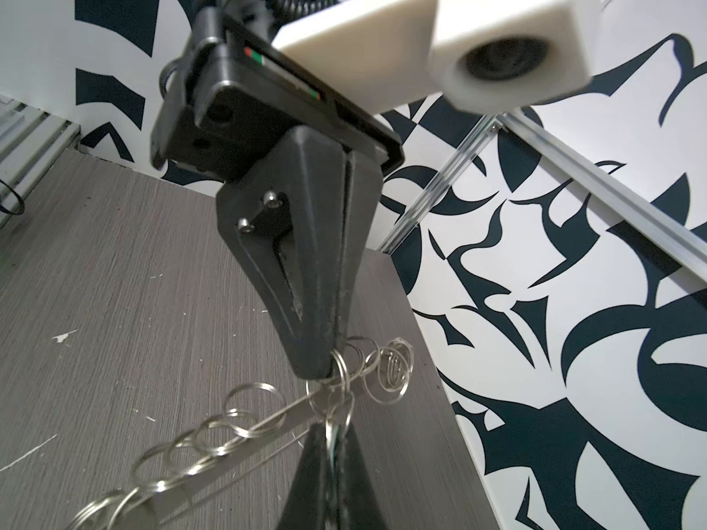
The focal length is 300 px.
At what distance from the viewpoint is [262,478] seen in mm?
329

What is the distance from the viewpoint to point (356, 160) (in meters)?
0.11

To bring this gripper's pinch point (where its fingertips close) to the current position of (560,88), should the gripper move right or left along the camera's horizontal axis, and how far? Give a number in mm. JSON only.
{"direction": "right", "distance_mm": 60}

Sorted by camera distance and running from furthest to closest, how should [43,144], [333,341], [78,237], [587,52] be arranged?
1. [43,144]
2. [78,237]
3. [333,341]
4. [587,52]

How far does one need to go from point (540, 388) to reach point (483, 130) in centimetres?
50.1

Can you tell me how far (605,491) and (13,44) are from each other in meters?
1.04

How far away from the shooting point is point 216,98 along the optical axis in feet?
0.27

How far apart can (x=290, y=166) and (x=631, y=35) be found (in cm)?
70.3

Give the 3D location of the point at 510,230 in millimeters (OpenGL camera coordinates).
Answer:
(306, 63, -611)

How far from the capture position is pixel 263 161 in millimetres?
109

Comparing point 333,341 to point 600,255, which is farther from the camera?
point 600,255

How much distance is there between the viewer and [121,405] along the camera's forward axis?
29.4 cm

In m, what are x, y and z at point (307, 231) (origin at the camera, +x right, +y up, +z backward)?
(-0.016, 0.011, -0.101)

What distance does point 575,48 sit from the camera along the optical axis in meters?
0.07

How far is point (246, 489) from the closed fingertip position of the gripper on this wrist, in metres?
0.30

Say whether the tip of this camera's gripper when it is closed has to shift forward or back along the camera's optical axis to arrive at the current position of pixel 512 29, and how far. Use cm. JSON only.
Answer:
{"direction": "back", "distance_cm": 2.8}

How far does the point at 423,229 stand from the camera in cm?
80.2

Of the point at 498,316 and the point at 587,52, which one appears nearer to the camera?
the point at 587,52

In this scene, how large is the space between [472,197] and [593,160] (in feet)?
0.72

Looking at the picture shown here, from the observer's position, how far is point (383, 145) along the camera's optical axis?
0.15m

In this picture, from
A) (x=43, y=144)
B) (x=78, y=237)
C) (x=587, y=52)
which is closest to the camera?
(x=587, y=52)

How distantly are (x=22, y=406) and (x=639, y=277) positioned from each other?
29.19 inches

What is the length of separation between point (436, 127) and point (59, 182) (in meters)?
0.70

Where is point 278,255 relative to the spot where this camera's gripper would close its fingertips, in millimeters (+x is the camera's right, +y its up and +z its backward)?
(-27, 55, -42)

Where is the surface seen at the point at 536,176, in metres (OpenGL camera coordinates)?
(0.344, 0.158, -0.595)

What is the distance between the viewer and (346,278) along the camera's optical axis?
0.11 metres
